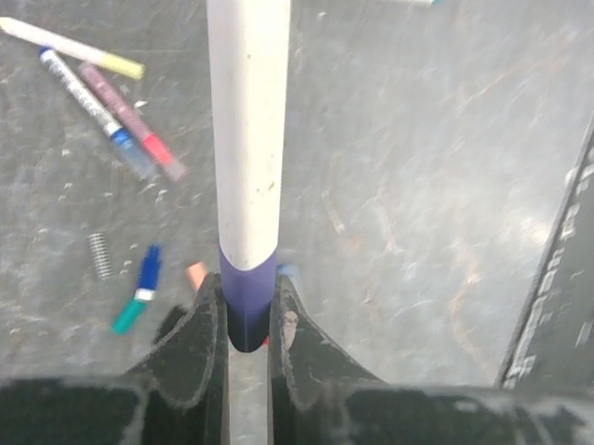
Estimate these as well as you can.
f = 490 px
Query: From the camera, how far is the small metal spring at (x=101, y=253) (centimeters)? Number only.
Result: 36.5
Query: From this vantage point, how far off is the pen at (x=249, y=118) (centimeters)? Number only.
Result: 8.3
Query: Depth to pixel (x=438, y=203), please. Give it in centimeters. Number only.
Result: 38.4
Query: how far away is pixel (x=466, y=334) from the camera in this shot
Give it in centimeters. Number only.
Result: 37.8
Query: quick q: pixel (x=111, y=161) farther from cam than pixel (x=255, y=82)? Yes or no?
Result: yes
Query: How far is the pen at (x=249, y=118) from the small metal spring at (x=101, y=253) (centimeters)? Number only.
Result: 31.8
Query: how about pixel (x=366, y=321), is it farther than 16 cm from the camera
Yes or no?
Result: yes
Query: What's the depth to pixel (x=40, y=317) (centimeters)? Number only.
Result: 36.5
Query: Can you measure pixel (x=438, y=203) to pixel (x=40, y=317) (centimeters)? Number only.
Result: 31.7
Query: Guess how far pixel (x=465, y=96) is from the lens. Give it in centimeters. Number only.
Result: 39.1
